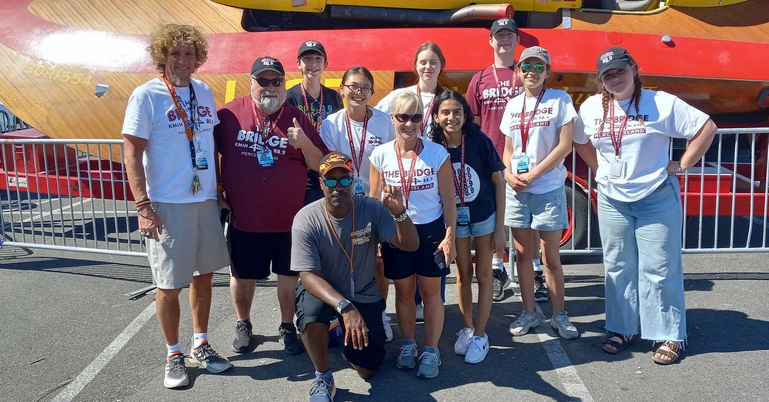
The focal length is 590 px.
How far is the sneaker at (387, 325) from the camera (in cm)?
391.2
